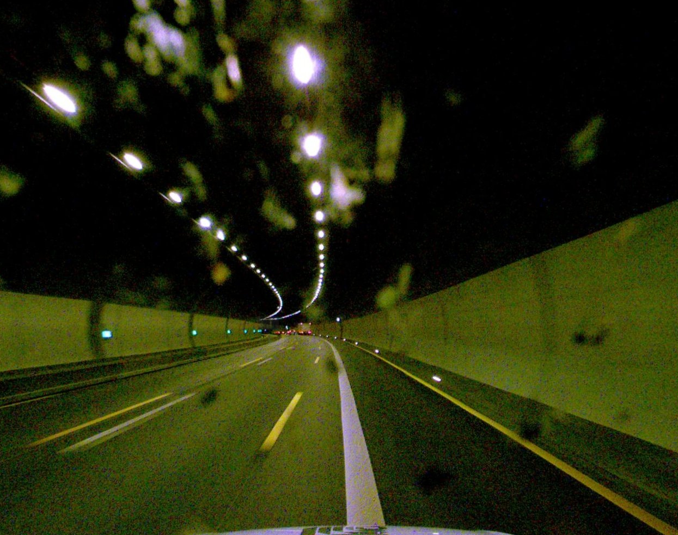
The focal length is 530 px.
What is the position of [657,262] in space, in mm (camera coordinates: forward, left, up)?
(6952, -4147, 50)

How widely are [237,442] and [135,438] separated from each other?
5.18ft

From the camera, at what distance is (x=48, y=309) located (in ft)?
75.0

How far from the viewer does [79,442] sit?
7152 millimetres

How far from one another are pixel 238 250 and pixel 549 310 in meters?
31.1

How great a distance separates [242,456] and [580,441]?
443 centimetres

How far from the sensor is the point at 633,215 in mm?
7239

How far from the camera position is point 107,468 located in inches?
225

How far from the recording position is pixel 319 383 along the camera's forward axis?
48.6 feet

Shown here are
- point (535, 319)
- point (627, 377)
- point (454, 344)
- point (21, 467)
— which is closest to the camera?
point (21, 467)

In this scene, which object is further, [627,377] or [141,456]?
[627,377]

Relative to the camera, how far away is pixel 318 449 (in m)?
6.63

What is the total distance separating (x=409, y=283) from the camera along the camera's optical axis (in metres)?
25.9

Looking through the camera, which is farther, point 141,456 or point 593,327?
point 593,327

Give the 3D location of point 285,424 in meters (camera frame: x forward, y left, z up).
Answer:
(8.46, 0.88, -2.55)

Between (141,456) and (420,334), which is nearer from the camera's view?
(141,456)

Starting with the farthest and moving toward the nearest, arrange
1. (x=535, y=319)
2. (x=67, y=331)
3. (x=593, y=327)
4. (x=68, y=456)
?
(x=67, y=331) → (x=535, y=319) → (x=593, y=327) → (x=68, y=456)

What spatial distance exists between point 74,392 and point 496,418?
10.5 meters

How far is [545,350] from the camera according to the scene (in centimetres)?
1077

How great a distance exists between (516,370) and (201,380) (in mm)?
9649

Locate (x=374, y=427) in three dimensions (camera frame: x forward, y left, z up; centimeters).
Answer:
(810, -57, -250)

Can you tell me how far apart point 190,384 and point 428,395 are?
7.12 meters

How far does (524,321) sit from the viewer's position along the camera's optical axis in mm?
12083
